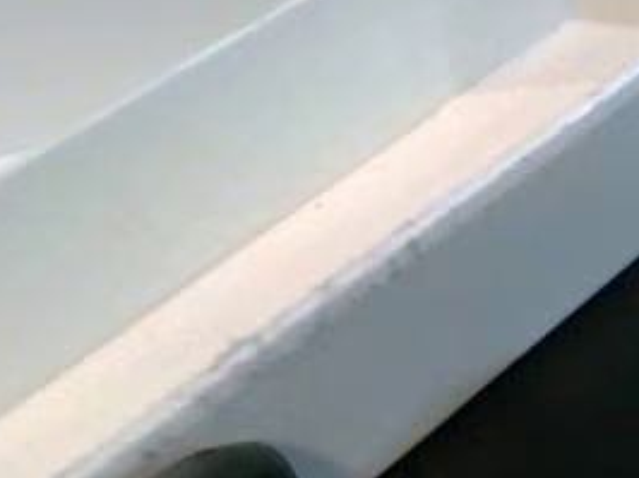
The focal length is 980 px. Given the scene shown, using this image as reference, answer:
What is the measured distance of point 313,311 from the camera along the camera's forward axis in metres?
0.098

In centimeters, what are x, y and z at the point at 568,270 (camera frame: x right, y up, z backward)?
(3.0, -0.4, -11.5)

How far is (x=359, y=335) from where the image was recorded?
0.100 meters

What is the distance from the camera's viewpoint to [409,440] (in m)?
0.118

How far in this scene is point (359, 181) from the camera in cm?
16.5

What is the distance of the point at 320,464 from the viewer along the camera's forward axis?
0.106 m

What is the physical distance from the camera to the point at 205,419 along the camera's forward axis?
97mm

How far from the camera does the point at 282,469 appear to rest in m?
0.092

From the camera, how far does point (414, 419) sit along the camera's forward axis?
0.119 meters

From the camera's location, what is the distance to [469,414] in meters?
0.132

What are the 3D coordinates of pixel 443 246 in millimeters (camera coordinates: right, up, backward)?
(13, -1, -100)

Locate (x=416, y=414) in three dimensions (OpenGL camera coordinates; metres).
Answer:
(0.012, -0.021, -0.117)
